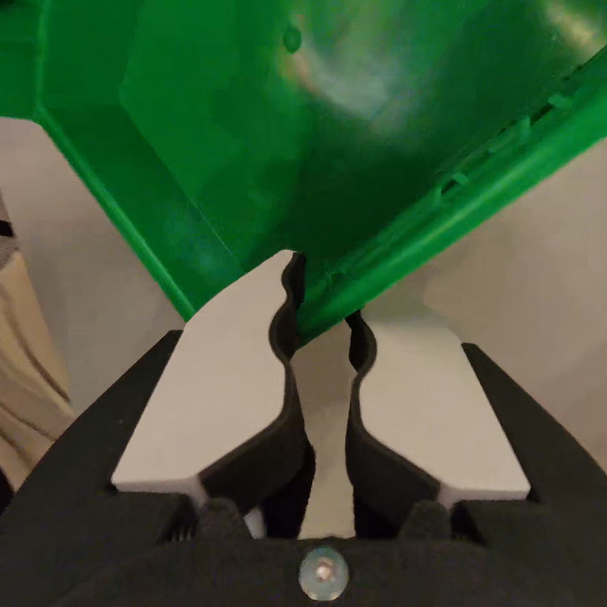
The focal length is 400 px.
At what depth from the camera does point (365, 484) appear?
74 millimetres

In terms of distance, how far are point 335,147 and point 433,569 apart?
161 mm

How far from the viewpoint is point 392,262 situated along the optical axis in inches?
3.88

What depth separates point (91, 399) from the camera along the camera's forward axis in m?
0.329

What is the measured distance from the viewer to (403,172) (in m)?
0.158

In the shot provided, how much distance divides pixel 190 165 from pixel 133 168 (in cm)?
3.2

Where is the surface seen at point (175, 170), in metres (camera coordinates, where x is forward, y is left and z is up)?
(0.238, 0.074, 0.078)

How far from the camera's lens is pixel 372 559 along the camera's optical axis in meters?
0.051

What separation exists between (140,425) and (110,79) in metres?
0.232

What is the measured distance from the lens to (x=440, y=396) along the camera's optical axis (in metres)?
0.078

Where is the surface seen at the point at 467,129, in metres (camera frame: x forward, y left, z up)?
(0.138, -0.058, 0.061)

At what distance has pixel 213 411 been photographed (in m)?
0.076

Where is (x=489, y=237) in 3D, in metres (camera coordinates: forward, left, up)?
(0.228, -0.109, 0.039)

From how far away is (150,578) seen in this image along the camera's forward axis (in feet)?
0.164

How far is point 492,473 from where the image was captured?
0.064 m
